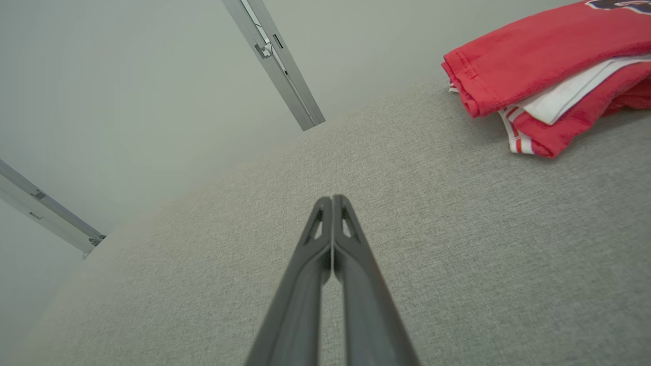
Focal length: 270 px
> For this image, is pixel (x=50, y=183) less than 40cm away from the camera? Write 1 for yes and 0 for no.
0
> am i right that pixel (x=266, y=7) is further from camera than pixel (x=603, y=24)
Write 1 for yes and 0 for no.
1
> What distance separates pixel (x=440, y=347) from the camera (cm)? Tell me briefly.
15.1cm or so.
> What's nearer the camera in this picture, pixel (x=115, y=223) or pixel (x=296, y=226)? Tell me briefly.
It looks like pixel (x=296, y=226) is nearer.
